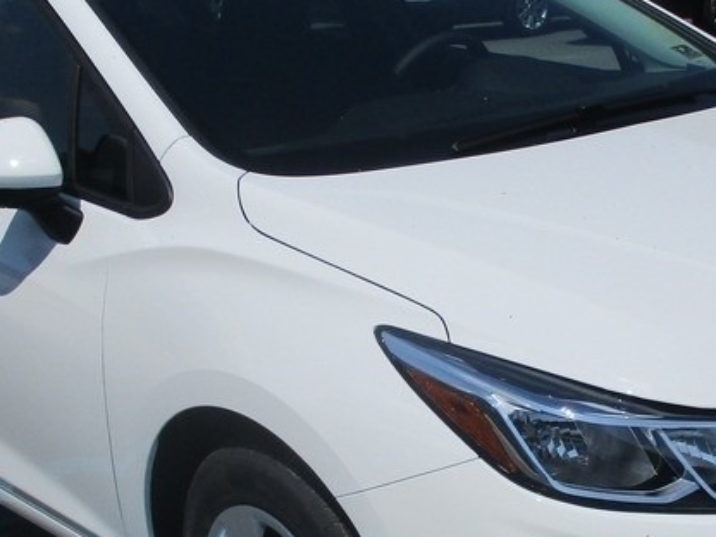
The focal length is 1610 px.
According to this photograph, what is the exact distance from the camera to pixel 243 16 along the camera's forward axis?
3.79 metres

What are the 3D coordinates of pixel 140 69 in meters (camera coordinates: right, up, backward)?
(-0.47, 0.42, -3.51)

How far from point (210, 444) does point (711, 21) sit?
51.1 ft

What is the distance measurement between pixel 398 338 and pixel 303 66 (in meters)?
1.15

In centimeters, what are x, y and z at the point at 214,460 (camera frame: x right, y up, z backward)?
(-27, -37, -307)

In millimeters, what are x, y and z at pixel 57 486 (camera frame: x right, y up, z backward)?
(-688, -500, -3699)

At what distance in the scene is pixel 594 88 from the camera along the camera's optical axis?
12.8 feet

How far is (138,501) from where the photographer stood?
3.38 meters

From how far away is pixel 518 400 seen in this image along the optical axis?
101 inches

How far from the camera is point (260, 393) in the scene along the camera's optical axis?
289 cm

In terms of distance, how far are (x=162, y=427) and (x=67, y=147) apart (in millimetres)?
768

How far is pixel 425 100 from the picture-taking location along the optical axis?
369cm

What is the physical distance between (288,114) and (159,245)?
0.48 metres

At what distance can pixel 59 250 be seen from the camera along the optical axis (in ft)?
11.5

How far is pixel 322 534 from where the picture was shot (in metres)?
2.80

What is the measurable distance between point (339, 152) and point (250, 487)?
30.9 inches

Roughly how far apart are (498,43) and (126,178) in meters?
1.06

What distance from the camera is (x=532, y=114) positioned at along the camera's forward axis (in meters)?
3.66
